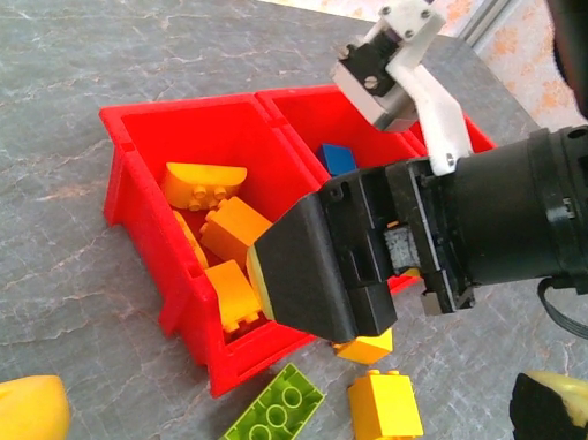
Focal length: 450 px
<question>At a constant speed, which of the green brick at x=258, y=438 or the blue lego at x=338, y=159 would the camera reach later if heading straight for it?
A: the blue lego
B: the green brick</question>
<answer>A</answer>
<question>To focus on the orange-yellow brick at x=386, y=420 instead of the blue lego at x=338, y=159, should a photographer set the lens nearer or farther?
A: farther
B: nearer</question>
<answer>B</answer>
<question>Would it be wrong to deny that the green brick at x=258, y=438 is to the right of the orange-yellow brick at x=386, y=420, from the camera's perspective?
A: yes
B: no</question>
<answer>B</answer>
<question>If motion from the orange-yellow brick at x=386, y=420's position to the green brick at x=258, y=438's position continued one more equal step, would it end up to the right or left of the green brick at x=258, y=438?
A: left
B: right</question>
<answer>A</answer>
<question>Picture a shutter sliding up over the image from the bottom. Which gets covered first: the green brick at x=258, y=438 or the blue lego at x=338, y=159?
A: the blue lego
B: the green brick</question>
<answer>B</answer>
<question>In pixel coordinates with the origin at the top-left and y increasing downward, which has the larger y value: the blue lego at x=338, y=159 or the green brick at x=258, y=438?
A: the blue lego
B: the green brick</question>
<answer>B</answer>
